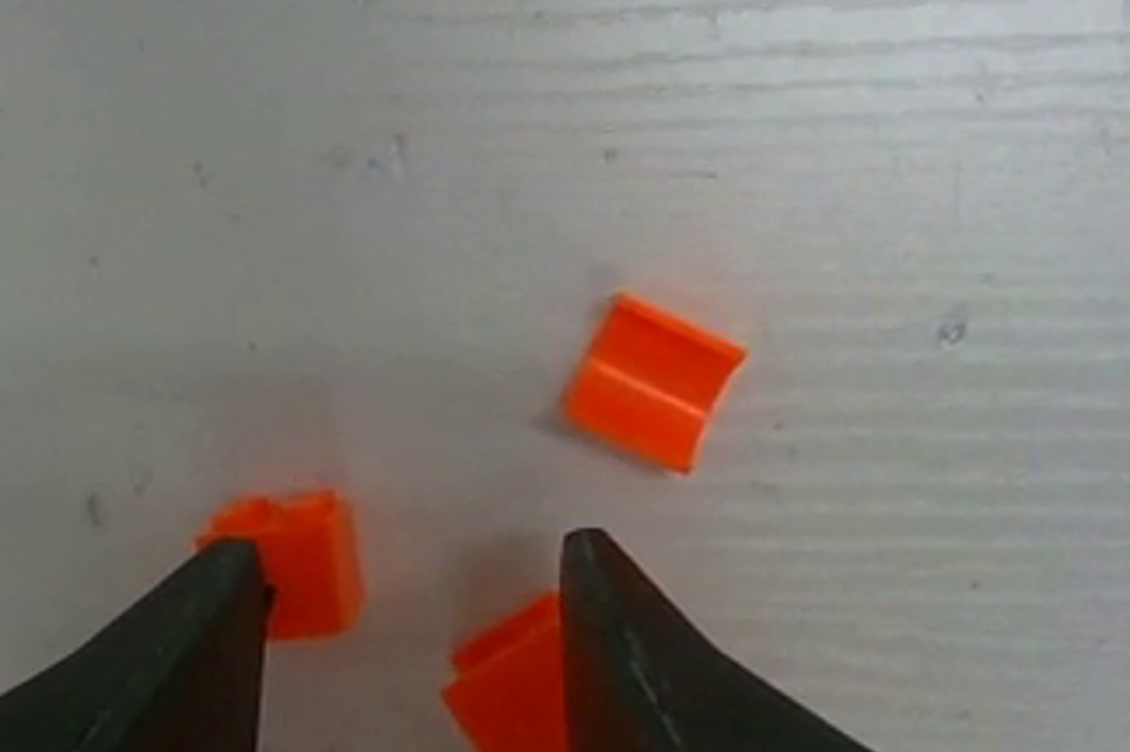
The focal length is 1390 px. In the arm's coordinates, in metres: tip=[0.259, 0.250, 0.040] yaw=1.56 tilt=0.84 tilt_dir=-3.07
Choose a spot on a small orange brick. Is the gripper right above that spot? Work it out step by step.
Small orange brick: pixel (306, 533)
Spot straight below the gripper: (429, 536)
Gap right in the picture ~ -0.014 m
Gap up in the picture ~ 0.001 m
Picture right, in the arm's axes = (cos(yaw), sin(yaw)) = (cos(1.56), sin(1.56)) = (0.011, 1.000)
Picture up, in the arm's axes = (-sin(yaw), cos(yaw)) = (-1.000, 0.011)
Move = gap right * picture right + gap up * picture up = -0.014 * (0.011, 1.000) + 0.001 * (-1.000, 0.011) = (-0.001, -0.014) m
New position = tip + move = (0.259, 0.250) + (-0.001, -0.014) = (0.258, 0.236) m
Length of the move = sqrt((-0.001)**2 + (-0.014)**2) = 0.014 m
Lined up (within 0.02 m)? 0.014 < 0.02, so yes
